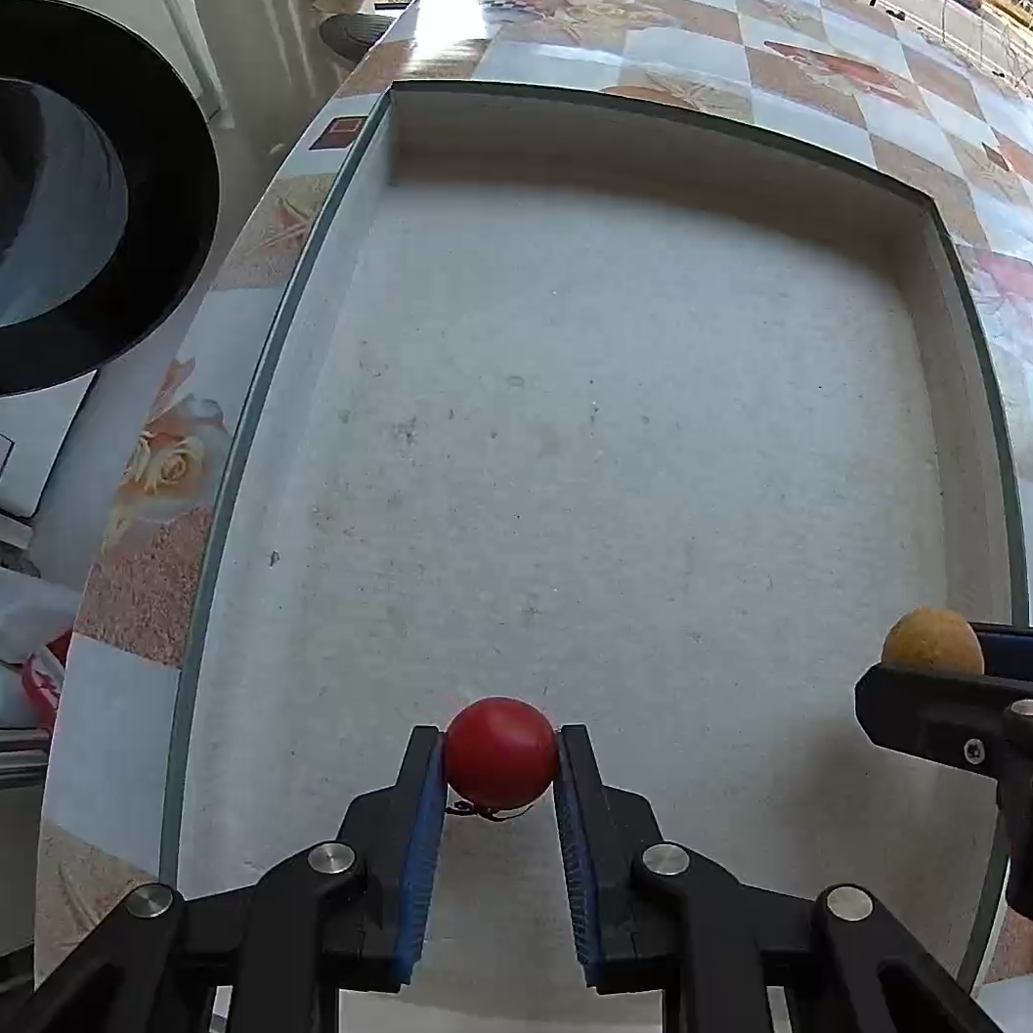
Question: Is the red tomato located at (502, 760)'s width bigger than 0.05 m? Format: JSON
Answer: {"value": false}

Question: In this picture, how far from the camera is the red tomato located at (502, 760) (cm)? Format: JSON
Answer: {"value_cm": 10.5}

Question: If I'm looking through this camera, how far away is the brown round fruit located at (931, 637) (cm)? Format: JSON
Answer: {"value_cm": 10.8}

